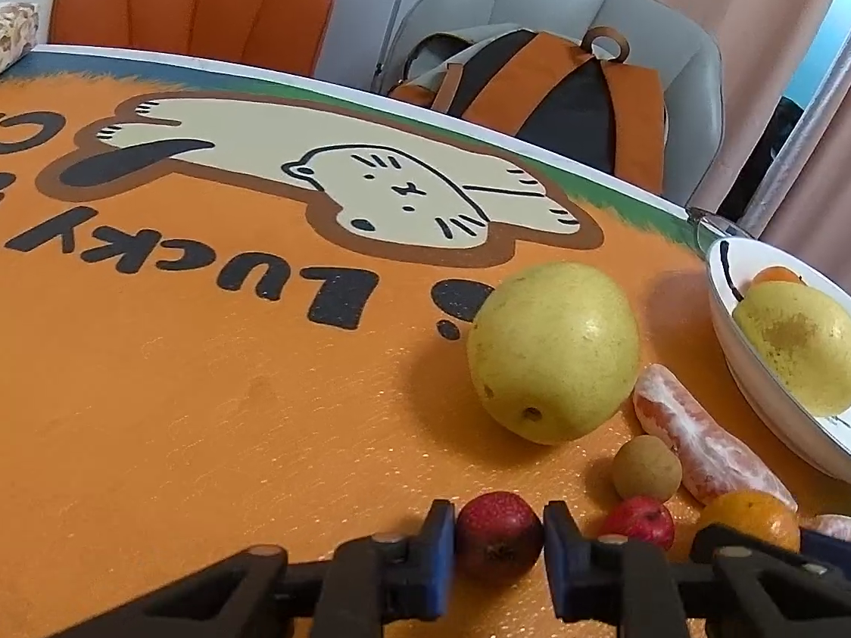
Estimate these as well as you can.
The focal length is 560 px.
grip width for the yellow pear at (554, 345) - 0.061 metres
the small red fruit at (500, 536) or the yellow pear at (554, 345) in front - the small red fruit
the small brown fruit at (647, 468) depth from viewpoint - 0.191 metres
